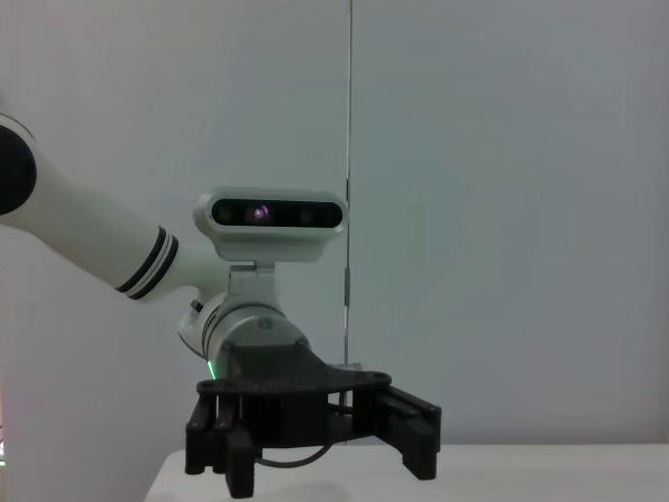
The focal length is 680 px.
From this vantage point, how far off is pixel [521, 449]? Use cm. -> Around 74.7 cm.
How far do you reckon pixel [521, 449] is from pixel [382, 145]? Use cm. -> That's roughly 36.5 cm.
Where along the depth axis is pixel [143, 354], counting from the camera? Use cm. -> 73.7 cm or so.
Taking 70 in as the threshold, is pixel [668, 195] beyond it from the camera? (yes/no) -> no
